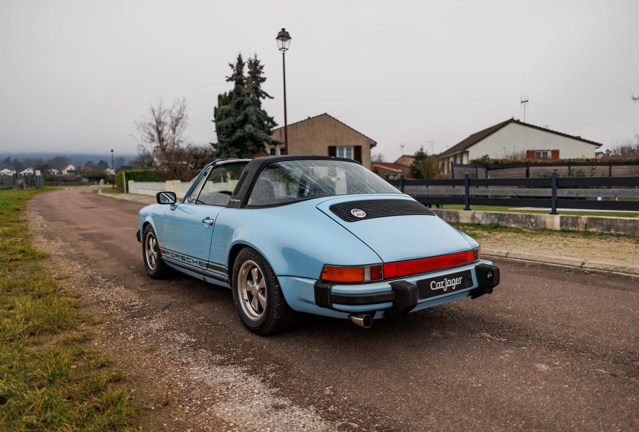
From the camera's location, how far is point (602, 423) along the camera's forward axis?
234cm

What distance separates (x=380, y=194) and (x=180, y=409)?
2.37 m

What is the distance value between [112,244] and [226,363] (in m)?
6.77

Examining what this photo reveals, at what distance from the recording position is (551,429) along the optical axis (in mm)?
2299

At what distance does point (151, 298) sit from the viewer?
16.3 ft

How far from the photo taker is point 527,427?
233 cm

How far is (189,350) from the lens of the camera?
11.4ft

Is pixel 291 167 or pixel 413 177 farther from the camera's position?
pixel 413 177

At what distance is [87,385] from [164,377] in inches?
18.6

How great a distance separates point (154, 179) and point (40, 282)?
111 ft

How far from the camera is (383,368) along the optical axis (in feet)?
10.1

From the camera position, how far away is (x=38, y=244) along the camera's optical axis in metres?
9.08

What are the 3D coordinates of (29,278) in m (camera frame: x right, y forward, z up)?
(-3.76, 5.67, -0.80)

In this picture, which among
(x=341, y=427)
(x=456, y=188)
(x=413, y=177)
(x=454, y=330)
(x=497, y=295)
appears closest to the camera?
(x=341, y=427)

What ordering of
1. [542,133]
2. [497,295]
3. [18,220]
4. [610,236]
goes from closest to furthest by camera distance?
[497,295], [610,236], [18,220], [542,133]

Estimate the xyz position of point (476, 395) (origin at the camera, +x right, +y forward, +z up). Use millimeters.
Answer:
(963, 2678, -1100)

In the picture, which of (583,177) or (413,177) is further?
(413,177)

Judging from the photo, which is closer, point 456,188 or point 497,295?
point 497,295

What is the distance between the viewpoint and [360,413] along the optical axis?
2.50 meters

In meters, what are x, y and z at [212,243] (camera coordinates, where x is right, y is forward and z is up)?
(-1.05, 4.26, -0.27)

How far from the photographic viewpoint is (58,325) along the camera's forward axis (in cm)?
392

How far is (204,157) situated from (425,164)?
33264 millimetres

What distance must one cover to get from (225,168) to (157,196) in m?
1.22
